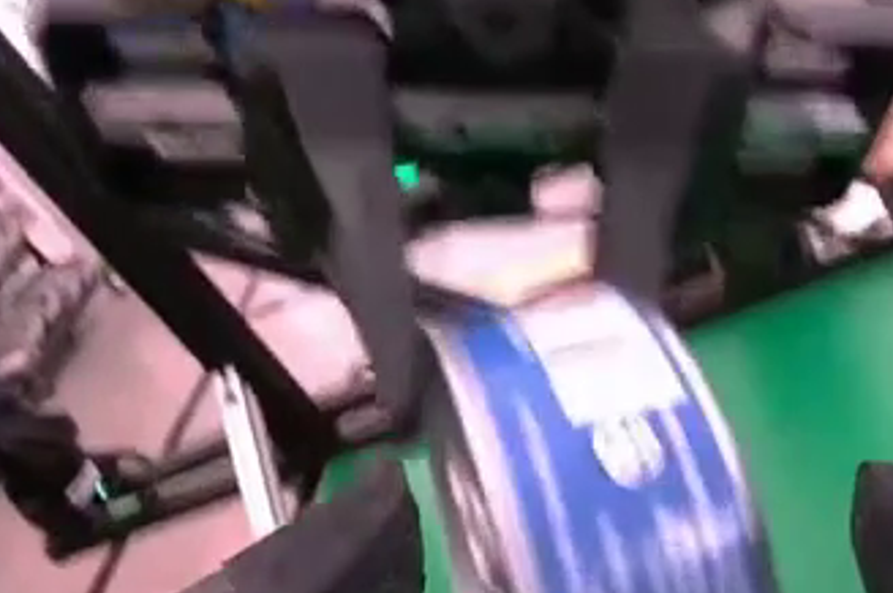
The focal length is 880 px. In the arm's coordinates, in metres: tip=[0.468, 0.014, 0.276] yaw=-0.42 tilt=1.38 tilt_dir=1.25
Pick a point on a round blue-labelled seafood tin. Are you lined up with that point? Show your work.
Round blue-labelled seafood tin: pixel (605, 542)
Spot straight below the gripper: (667, 527)
Error right in the image ≈ -0.008 m
Error up in the image ≈ -0.001 m
Image right, in the arm's axes = (cos(yaw), sin(yaw)) = (cos(-0.42), sin(-0.42)) = (0.913, -0.408)
Image up, in the arm's axes = (-sin(yaw), cos(yaw)) = (0.408, 0.913)
Move = error right * image right + error up * image up = -0.008 * (0.913, -0.408) + (-0.001) * (0.408, 0.913) = (-0.008, 0.002) m
Goal = tip + move = (0.468, 0.014) + (-0.008, 0.002) = (0.460, 0.016) m
Distance to move = sqrt((-0.008)^2 + 0.002^2) = 0.008 m
Lined up (within 0.02 m)? 0.008 < 0.02, so yes
